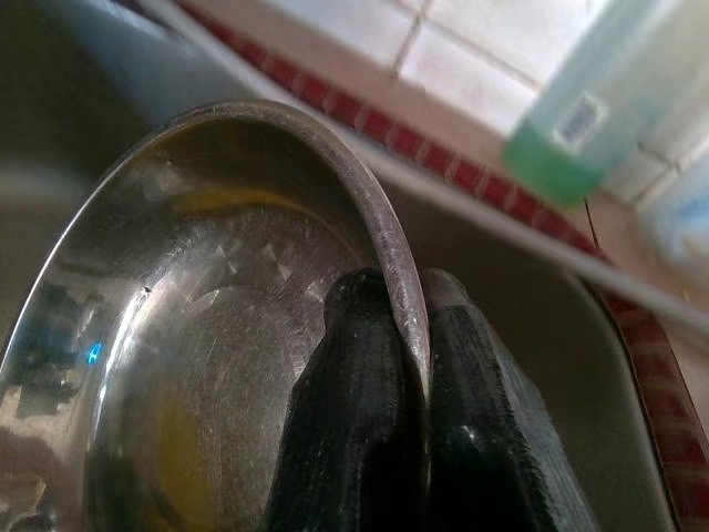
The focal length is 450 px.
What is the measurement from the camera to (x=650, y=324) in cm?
22.2

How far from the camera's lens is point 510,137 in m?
0.282

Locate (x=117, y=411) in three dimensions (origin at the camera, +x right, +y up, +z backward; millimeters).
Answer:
(-92, -61, -172)

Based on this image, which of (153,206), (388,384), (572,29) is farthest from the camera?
(572,29)

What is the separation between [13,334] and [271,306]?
0.112 meters

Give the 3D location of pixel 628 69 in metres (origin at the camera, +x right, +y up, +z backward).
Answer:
(0.139, 0.093, -0.218)

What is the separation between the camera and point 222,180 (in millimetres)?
149

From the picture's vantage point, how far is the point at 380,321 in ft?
0.225

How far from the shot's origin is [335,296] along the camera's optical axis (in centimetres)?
7.8

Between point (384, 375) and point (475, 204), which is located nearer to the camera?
point (384, 375)

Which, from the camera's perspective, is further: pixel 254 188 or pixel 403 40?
pixel 403 40

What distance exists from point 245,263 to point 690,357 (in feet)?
0.730

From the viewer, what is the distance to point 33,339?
174 mm

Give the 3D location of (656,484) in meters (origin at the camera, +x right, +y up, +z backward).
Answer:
(0.120, -0.090, -0.171)

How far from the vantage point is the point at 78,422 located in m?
0.174

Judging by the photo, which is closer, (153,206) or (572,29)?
(153,206)

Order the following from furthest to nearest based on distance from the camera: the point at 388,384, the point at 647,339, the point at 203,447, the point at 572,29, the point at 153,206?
the point at 572,29
the point at 647,339
the point at 153,206
the point at 203,447
the point at 388,384

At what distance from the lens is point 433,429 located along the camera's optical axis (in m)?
0.060

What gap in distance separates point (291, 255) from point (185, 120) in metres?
0.055

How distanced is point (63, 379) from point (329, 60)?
22.6 centimetres

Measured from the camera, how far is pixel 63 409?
17.5cm

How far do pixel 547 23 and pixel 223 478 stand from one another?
296 mm

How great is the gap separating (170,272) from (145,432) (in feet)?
0.199
